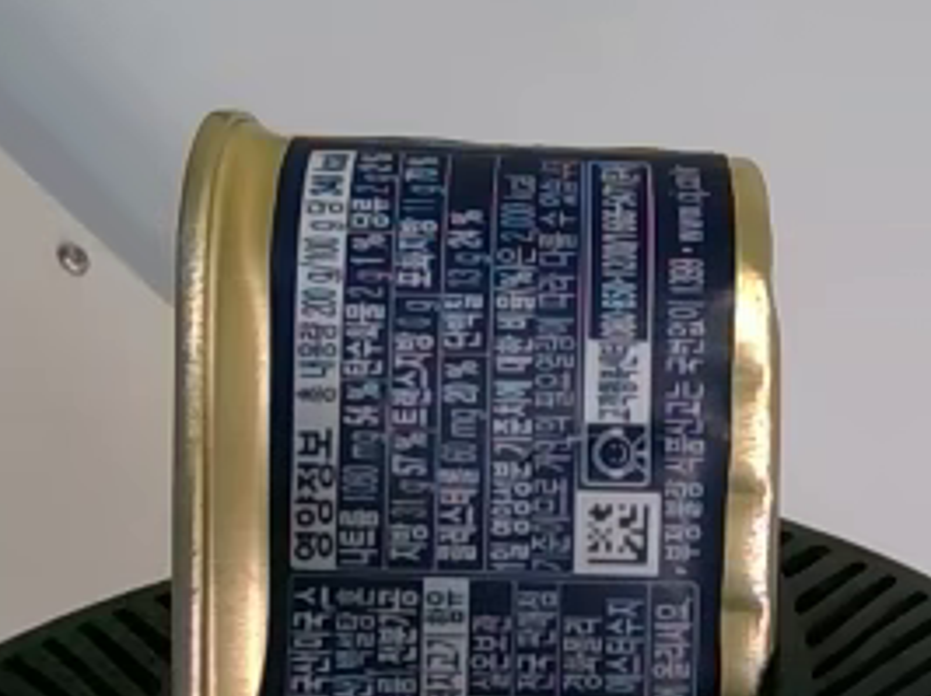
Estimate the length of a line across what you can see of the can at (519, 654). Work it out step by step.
Actual span ≈ 4.6 cm
Endpoints: (175, 649), (766, 658)
Apparent span = √((766 − 175)² + (658 − 649)²) = 591 px
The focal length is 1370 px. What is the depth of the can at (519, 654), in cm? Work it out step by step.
Distance = focal length × actual span ÷ apparent span = 1370 × 4.6 ÷ 591 = 10.7 cm
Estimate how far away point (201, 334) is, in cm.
10.3
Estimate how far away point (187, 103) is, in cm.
57.0
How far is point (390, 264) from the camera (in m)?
0.105
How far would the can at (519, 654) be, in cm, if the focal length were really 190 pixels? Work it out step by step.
Distance = focal length × actual span ÷ apparent span = 190 × 4.6 ÷ 591 = 1.5 cm
